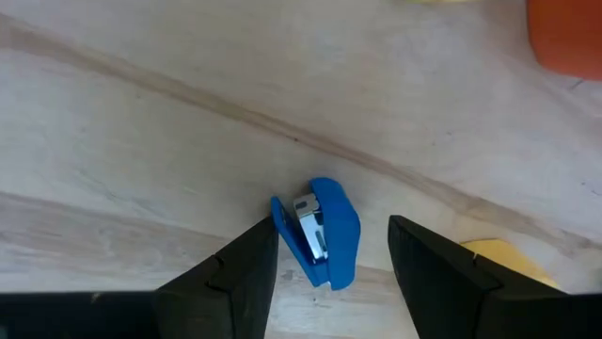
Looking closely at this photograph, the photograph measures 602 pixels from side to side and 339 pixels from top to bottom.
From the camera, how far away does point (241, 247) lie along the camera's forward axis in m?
0.079

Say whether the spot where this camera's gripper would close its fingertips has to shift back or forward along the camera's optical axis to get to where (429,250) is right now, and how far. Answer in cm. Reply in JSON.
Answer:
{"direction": "back", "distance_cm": 3.2}

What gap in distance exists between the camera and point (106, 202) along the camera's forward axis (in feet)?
0.322

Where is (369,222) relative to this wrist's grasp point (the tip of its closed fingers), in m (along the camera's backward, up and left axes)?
(-0.011, -0.001, -0.016)

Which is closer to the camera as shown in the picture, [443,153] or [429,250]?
[429,250]

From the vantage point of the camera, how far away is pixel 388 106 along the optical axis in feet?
0.326

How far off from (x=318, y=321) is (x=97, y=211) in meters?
0.104

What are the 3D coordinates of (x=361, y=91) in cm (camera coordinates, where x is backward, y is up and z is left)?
(-9.6, 2.5, -1.8)

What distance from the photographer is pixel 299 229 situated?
112mm

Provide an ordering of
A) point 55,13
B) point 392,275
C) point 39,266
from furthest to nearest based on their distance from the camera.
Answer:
point 392,275 > point 39,266 > point 55,13

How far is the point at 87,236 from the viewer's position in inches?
4.04

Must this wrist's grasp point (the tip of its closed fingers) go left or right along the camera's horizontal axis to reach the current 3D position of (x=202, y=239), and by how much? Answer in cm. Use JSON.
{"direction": "left", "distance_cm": 4.7}

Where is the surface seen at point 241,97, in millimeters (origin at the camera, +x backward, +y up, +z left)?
(-90, 22, 18)

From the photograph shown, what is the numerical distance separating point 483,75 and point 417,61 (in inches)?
0.98

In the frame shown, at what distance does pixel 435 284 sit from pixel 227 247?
0.174 ft

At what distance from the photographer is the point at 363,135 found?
103mm

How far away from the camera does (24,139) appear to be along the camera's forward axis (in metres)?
0.085

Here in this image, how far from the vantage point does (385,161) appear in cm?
10.9

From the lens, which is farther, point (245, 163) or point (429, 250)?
point (245, 163)

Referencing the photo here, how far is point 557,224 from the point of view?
0.140m

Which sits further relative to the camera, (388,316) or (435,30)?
(388,316)

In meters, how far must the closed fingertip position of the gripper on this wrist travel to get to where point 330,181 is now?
0.016

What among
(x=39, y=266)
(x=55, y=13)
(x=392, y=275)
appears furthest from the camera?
(x=392, y=275)

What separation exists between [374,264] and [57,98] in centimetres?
12.5

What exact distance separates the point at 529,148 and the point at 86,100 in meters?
0.152

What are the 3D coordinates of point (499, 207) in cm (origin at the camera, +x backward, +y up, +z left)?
(-12.9, -1.5, -8.3)

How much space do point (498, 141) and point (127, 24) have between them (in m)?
0.126
